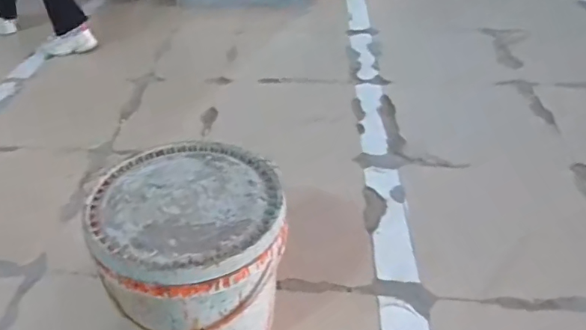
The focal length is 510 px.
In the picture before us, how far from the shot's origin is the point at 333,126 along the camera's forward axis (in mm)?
1609

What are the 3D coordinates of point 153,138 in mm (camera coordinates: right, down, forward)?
(-442, -85, 1574)

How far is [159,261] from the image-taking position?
0.749 m

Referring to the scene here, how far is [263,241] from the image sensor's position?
80.4 centimetres

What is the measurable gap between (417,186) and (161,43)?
4.059 ft

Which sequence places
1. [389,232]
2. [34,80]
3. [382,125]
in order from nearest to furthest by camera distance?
[389,232] → [382,125] → [34,80]

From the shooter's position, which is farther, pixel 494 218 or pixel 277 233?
pixel 494 218

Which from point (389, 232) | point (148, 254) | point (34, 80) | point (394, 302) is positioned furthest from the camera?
point (34, 80)

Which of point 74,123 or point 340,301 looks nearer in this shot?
point 340,301

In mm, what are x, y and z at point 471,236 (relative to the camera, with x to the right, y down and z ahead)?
(464, 191, 1412)

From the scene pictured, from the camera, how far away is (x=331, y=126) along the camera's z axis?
1.610m

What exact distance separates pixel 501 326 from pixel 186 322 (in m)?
0.646

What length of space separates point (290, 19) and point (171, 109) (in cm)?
62.1

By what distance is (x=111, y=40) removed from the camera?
6.986 ft

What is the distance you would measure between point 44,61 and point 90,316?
135.6 cm

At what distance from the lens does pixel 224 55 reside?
2.025 m

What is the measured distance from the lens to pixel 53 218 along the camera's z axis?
1366 millimetres

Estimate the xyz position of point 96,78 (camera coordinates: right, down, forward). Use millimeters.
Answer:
(-767, -336, 1933)

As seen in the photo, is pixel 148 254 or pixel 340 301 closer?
pixel 148 254

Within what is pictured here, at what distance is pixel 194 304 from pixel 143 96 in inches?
45.24

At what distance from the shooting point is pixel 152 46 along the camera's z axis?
82.68 inches

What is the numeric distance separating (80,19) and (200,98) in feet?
2.256

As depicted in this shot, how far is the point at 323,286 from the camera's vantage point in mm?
1138
